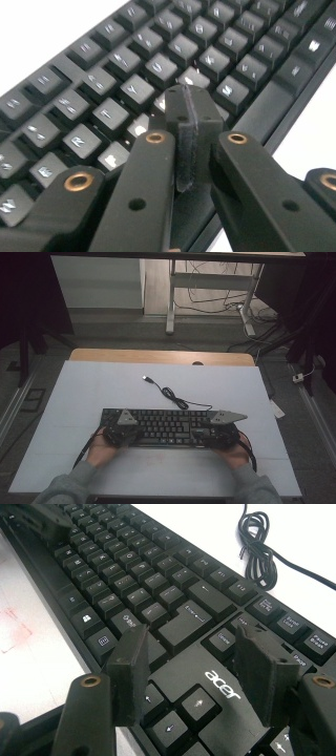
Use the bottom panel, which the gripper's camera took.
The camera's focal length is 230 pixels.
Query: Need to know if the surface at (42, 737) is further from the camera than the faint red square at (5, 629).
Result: no
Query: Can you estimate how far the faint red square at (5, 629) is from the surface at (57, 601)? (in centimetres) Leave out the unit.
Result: 5.0
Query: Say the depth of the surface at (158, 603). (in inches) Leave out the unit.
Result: 6.2
